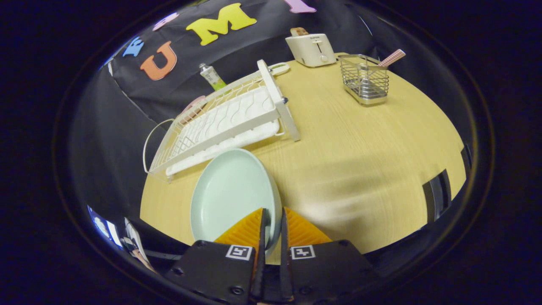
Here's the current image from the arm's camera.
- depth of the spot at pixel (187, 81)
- Looks like 62.1 centimeters.
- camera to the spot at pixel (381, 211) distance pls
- The depth is 11.5 centimeters.
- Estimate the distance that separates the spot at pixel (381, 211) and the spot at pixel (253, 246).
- Close to 15.4 centimeters.
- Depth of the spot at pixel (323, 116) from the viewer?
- Approximately 26.0 centimeters.
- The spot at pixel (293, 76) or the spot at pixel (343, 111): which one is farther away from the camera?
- The spot at pixel (293, 76) is more distant.
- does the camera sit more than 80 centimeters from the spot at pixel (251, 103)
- no
